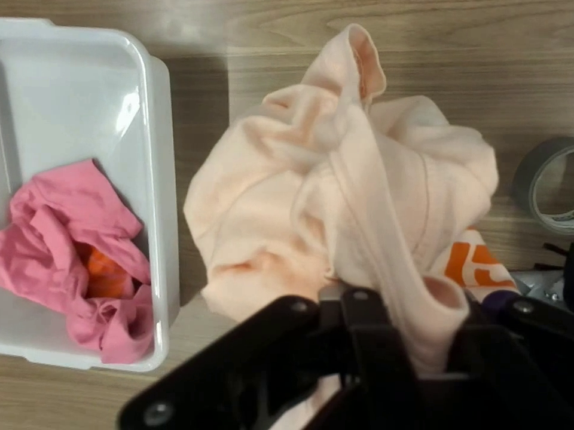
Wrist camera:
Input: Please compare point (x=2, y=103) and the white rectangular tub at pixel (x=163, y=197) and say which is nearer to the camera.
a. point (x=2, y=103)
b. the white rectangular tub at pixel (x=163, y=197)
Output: b. the white rectangular tub at pixel (x=163, y=197)
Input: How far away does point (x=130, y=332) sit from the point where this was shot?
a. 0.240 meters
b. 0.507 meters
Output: b. 0.507 meters
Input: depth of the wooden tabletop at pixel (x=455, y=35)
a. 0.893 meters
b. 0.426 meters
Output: b. 0.426 meters
